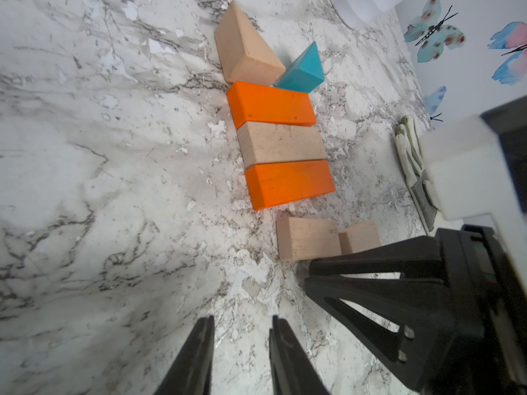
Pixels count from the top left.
The tan rectangle at x=270, y=143, the orange bar at x=260, y=103: which is nearer to the fingertips? Format: JSON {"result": "tan rectangle"}
